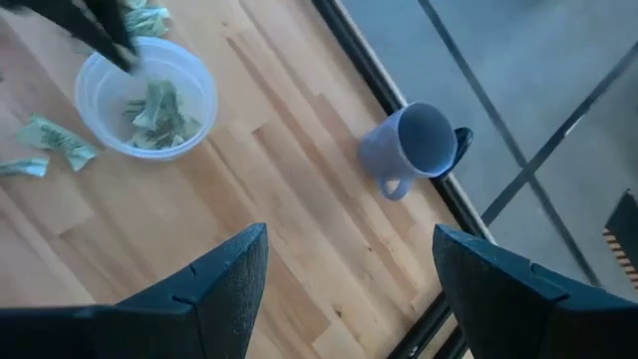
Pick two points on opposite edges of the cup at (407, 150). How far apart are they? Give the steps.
Physical size ≈ 11.2 cm
Edge pixels: (371, 175), (448, 123)
Size in pixels = √((448 − 371)² + (175 − 123)²) = 93 px
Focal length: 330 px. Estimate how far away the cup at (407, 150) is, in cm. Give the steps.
Depth = focal length × physical size / size in pixels = 330 × 11.2 / 93 = 39.7 cm
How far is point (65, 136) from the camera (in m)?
0.309
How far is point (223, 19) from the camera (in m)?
0.396
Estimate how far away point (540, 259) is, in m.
1.775
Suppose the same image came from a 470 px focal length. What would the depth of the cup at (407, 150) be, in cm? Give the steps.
Depth = focal length × physical size / size in pixels = 470 × 11.2 / 93 = 56.6 cm
